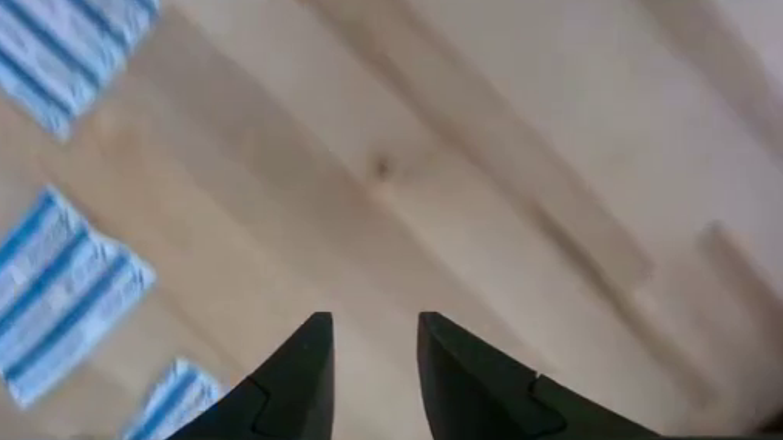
Input: To put the blue-striped strip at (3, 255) at the image centre by turning the camera, should the camera turn left or right?
Output: left
Input: To look directly at the blue-striped strip, should a person facing the camera head-on turn left or right?
Output: right
Input: Which side of the frame, left or right, holds the white blue-striped packet at (61, 280)?
Output: left
Input: In a sideways sweep starting at the far left edge of the camera view, does the gripper line up with the white blue-striped packet at (61, 280) after or before its current spot?
Output: before
